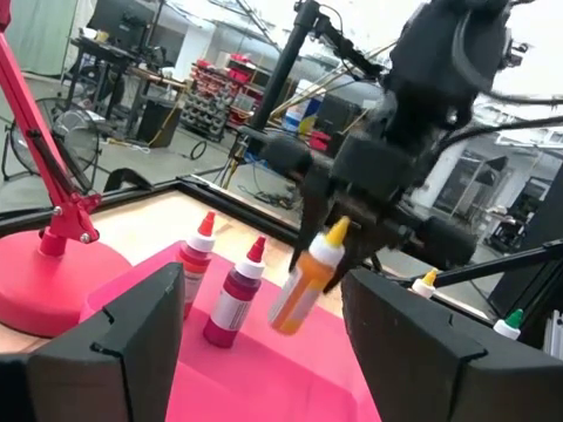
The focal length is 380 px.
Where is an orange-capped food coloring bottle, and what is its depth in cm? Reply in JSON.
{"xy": [310, 278], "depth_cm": 32.8}
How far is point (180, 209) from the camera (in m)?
0.759
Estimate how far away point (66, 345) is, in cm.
6.1
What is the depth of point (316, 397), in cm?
38.1
